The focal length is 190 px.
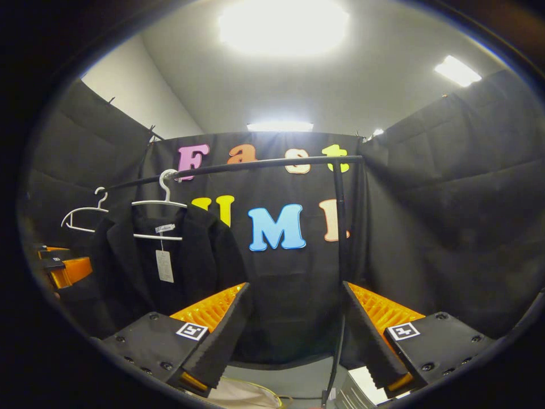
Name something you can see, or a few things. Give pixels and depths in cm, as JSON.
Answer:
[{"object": "jacket", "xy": [159, 267], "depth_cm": 38.1}, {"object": "rail", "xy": [239, 166], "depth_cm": 39.2}]

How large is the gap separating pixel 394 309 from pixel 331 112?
2.997 meters

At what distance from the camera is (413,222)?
694 mm

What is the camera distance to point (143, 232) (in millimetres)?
374

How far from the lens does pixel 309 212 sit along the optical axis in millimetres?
1116

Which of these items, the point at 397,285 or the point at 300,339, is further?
the point at 300,339

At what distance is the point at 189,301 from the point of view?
0.375 m

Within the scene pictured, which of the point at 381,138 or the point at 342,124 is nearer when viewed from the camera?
the point at 381,138

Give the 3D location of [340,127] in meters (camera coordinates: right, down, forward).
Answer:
(1.150, -1.549, 2.761)

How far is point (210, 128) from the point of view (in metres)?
2.854

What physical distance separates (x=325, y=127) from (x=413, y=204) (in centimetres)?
258.9

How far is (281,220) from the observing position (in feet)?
3.670

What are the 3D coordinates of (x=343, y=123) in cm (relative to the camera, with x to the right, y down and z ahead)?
(114.7, -157.7, 263.4)

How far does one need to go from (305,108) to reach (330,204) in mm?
2080

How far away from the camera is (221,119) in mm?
2605

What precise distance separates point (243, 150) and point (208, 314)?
4.382 ft

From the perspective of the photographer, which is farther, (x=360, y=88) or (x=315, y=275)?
(x=360, y=88)

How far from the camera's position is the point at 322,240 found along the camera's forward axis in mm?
1054
